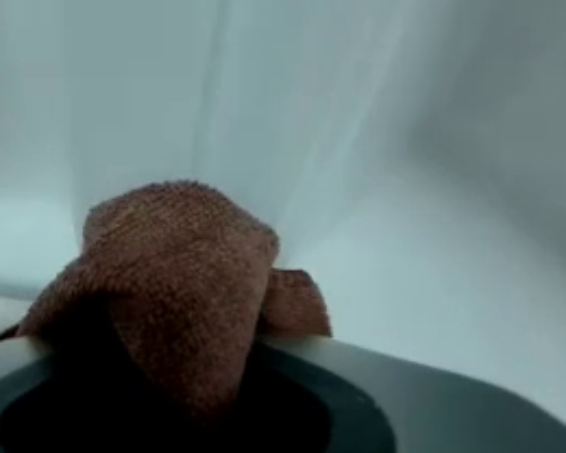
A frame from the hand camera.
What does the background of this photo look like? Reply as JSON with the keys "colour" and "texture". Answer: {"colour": "pale bluish white", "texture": "smooth"}
Determine the distance from the spot at pixel (218, 284) to the bunched brown cloth located at (175, 279). Answer: Approximately 12 mm
What depth would a depth sensor at the camera report for the bunched brown cloth located at (175, 279)? Answer: Approximately 84 mm
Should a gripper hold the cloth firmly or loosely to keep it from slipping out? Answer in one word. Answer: Firmly
Can you tell how far the spot at pixel (218, 284) is from the camera? Answer: Approximately 90 mm
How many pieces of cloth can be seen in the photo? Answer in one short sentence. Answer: There is one piece of cloth.
Depth reading at the spot at pixel (140, 310)? Answer: Approximately 80 mm
